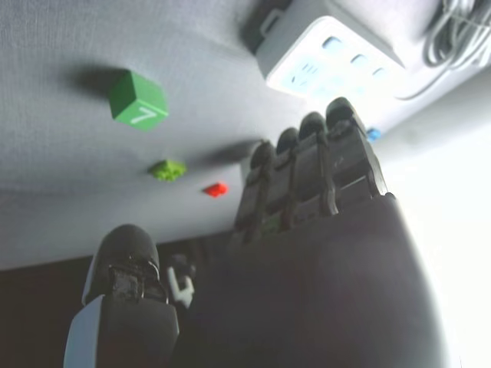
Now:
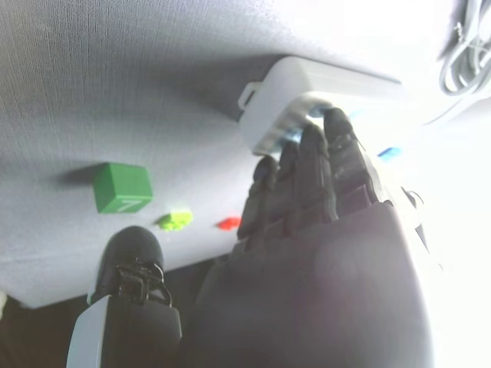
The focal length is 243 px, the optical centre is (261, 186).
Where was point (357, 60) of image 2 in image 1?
[362, 10]
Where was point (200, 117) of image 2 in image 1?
[223, 38]
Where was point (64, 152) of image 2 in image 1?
[91, 45]
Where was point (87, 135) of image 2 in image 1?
[118, 28]
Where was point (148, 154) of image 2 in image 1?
[166, 71]
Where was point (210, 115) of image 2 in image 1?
[232, 37]
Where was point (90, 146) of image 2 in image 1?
[117, 44]
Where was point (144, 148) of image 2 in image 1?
[165, 62]
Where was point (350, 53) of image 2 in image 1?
[359, 0]
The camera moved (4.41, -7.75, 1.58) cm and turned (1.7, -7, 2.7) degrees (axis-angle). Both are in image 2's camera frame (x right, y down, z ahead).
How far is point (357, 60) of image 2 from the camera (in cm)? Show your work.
In image 1: (362, 10)
Lens distortion: too large to triangulate
Depth ≈ 26.7 cm
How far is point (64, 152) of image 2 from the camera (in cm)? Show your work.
In image 1: (91, 45)
Lens distortion: too large to triangulate
Depth ≈ 19.8 cm
